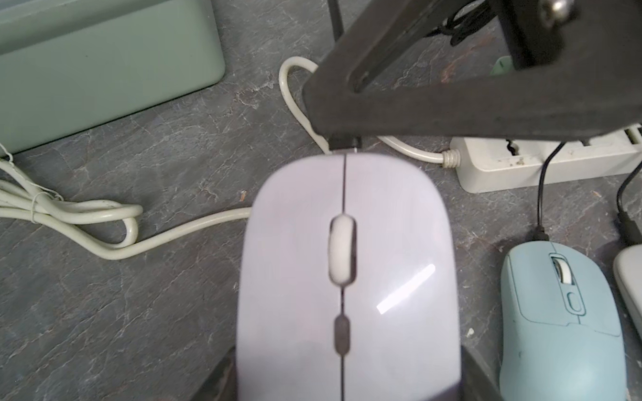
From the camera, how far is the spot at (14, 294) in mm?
about 251 mm
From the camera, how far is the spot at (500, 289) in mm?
about 205 mm
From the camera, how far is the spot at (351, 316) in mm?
about 77 mm
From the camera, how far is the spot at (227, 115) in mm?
about 292 mm
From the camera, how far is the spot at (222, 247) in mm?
about 243 mm
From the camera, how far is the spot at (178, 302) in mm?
about 231 mm
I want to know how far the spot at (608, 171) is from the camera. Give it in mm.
about 218 mm
